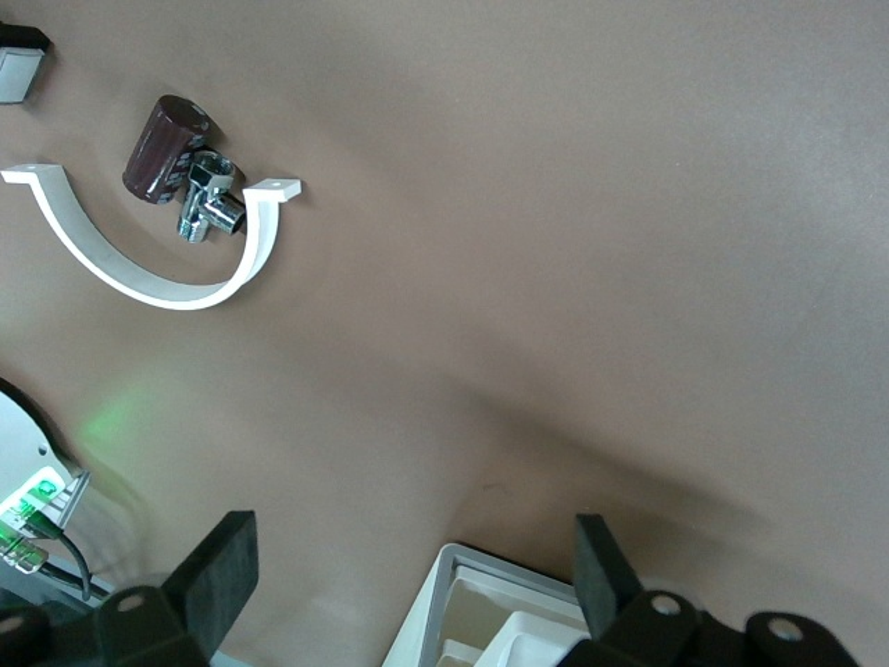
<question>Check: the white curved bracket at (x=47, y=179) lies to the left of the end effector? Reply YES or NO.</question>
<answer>YES</answer>
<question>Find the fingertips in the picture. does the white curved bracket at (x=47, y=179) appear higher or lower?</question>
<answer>higher</answer>
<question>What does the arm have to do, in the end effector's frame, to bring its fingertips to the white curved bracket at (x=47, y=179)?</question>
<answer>25.1 cm to the left; 14.9 cm up; 19.7 cm forward</answer>
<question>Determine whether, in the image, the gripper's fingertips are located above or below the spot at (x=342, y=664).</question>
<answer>above</answer>
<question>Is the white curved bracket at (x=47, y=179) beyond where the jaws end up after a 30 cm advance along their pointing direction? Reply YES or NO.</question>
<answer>NO</answer>
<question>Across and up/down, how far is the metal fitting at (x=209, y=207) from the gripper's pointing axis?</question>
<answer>13.8 cm to the left; 12.8 cm up</answer>
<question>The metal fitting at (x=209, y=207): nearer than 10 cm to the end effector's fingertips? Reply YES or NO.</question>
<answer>NO</answer>
